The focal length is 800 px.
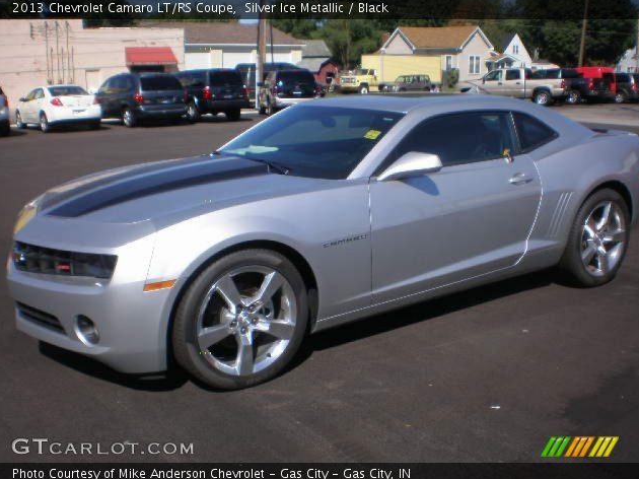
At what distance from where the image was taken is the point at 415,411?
13.3 feet

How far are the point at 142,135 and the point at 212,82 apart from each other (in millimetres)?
6094

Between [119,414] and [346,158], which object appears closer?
[119,414]

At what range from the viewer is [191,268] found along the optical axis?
4021 millimetres

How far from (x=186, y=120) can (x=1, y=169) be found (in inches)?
581

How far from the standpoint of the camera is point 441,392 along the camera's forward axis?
169 inches

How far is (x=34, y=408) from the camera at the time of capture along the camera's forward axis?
4.10m

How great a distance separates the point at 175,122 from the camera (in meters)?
28.5

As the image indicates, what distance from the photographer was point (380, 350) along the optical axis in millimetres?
4940

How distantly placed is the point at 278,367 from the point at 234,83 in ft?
82.4

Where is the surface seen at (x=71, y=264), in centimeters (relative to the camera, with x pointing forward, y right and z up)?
(408, -127, -13)

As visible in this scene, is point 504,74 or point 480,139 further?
point 504,74

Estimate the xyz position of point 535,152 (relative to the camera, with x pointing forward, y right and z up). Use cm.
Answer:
(576, 156, 63)

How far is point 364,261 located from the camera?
4687mm

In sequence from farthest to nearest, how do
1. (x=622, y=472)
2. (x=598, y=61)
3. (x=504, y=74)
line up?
1. (x=598, y=61)
2. (x=504, y=74)
3. (x=622, y=472)

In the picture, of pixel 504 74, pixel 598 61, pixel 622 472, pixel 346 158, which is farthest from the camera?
pixel 598 61

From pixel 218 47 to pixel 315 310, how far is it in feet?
189

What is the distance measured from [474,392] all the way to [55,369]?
239cm

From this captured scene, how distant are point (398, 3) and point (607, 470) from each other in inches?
2496

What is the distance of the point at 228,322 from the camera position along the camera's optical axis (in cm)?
426

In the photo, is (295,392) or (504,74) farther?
(504,74)

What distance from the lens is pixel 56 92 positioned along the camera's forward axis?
81.9 ft

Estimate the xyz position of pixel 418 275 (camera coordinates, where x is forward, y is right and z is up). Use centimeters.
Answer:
(499, 62, -23)
